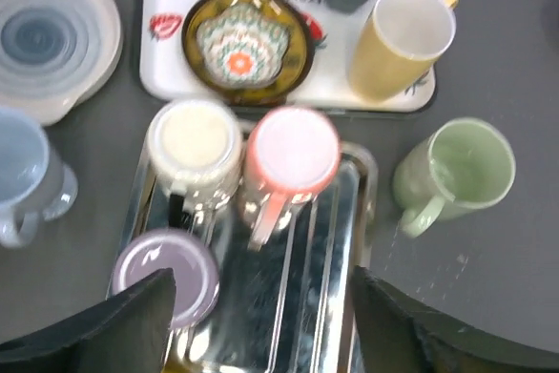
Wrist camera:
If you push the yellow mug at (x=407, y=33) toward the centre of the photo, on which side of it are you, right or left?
right
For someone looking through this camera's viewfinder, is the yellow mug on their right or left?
right
